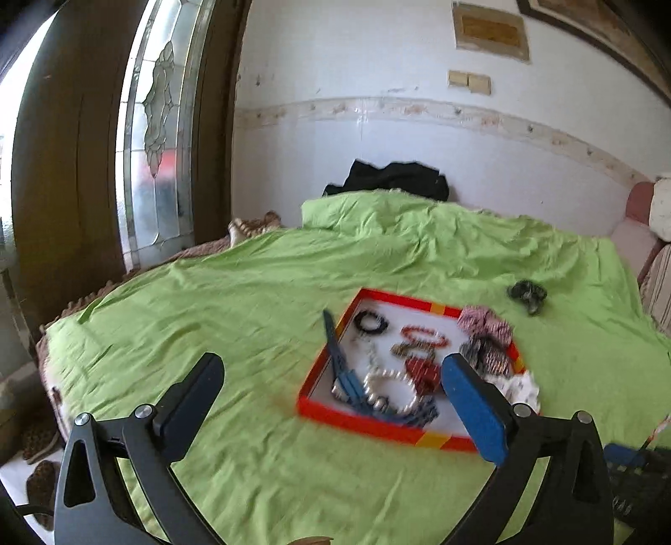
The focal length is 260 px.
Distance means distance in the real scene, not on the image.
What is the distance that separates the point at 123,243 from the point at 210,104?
689mm

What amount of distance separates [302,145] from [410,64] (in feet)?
1.930

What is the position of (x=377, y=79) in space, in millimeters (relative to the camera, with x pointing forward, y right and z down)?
(788, 173, -803)

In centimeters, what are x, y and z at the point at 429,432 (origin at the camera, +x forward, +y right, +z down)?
(18.6, 8.3, 13.3)

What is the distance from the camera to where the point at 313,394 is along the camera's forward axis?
0.252 metres

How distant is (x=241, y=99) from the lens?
3.339ft

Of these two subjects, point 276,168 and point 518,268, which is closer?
point 518,268

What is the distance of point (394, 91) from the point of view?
2.578 ft

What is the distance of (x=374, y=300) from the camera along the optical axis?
0.447 meters

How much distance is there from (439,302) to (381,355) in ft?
0.718

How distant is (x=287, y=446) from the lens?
0.617ft

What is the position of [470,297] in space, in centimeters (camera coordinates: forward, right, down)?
(49.4, 29.1, 3.5)

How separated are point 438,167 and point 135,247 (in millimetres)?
1162

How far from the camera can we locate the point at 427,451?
189 mm

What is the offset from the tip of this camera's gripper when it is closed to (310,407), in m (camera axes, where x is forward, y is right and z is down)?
(0.087, -0.021, 0.082)

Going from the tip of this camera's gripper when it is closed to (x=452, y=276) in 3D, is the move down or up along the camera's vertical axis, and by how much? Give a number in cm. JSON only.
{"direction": "up", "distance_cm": 4.4}

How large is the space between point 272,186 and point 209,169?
1.012 ft

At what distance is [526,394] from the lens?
0.205 m

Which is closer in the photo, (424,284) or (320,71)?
(424,284)

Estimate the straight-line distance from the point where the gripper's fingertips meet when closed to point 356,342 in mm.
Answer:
221

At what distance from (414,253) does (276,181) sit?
77.4 centimetres

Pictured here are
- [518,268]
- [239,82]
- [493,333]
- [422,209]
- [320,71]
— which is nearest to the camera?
[493,333]

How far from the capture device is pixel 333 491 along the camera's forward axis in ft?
0.493

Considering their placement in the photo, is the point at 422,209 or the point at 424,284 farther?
the point at 422,209

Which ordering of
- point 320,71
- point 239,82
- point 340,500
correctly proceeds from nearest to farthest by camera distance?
point 340,500
point 320,71
point 239,82

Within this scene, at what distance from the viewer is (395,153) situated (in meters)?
0.871

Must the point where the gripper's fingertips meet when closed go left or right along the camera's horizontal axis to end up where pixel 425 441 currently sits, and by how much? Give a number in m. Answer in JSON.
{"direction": "right", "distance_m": 0.083}
